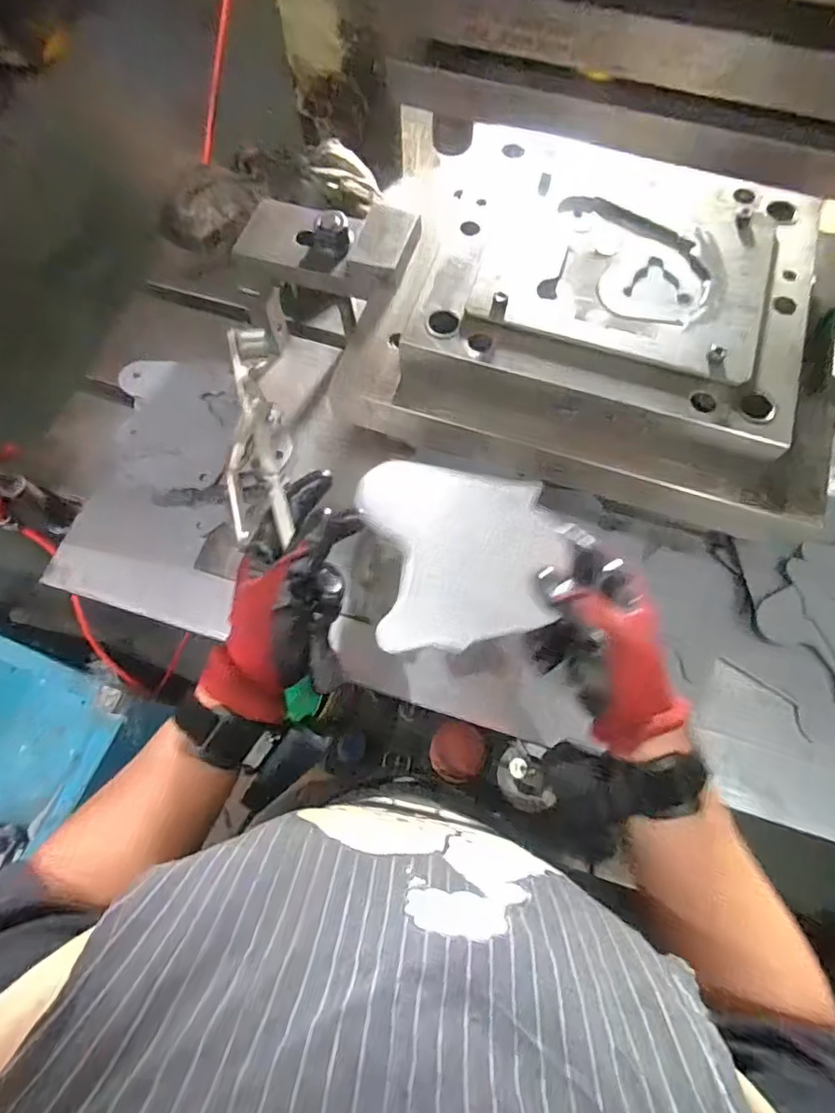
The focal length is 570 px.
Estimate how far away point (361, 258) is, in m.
0.556
